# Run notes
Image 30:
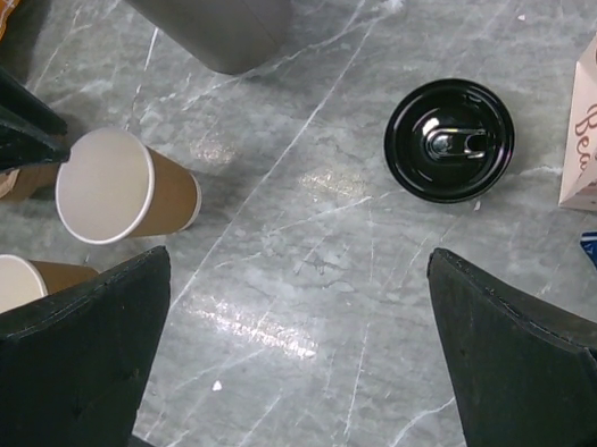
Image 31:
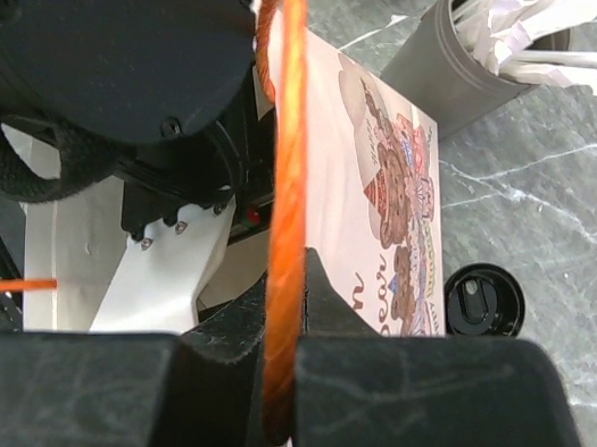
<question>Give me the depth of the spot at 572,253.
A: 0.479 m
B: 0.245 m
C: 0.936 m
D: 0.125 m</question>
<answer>A</answer>
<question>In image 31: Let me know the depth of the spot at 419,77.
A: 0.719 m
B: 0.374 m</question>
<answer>B</answer>
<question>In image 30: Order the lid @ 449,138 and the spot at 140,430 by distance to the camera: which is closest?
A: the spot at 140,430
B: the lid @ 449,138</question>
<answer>B</answer>
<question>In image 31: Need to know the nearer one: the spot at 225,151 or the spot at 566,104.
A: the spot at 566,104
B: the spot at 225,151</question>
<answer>B</answer>
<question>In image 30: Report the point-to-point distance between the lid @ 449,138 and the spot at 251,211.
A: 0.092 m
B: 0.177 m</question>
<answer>B</answer>
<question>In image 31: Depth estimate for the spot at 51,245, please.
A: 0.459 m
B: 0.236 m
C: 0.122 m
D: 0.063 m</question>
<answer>B</answer>
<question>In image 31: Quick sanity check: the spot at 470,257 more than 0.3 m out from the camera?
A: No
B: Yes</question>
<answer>B</answer>
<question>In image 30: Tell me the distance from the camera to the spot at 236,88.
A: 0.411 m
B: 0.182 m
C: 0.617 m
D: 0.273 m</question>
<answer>A</answer>
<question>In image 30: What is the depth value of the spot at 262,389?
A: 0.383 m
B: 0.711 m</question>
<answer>A</answer>
